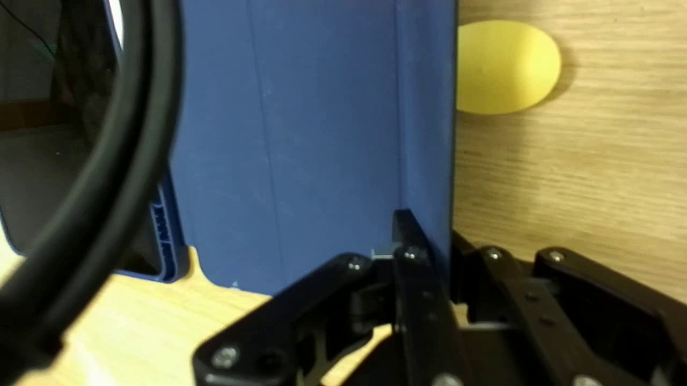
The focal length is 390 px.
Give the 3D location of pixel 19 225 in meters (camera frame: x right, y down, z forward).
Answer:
(-0.257, 0.025, 0.310)

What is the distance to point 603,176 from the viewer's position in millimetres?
149

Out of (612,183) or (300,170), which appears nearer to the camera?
(612,183)

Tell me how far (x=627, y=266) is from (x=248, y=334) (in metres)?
0.148

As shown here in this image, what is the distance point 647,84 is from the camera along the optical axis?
0.137 metres

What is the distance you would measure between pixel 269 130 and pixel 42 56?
0.171 meters

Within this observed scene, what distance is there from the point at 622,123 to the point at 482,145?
49 millimetres

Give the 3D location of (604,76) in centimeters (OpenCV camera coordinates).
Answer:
(9.2, -4.2, 14.1)

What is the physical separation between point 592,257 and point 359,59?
123 mm

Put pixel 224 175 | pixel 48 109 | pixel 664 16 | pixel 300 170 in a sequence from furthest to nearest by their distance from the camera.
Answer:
pixel 48 109 > pixel 224 175 > pixel 300 170 > pixel 664 16

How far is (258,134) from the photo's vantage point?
0.194 meters

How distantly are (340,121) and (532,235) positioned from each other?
9.5 cm

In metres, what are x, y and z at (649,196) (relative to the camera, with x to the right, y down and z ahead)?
(0.112, 0.001, 0.146)

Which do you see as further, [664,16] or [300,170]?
[300,170]

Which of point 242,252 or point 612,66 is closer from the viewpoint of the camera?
point 612,66

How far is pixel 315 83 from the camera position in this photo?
173 millimetres

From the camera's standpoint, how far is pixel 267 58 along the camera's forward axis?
0.591ft

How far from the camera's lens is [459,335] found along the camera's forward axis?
0.085 metres

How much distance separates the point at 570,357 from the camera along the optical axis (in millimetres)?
75

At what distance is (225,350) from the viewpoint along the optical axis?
85 millimetres

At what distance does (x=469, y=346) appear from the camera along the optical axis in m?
0.087

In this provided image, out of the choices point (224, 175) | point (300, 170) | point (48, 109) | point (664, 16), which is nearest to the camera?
point (664, 16)

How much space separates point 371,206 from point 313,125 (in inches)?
1.79
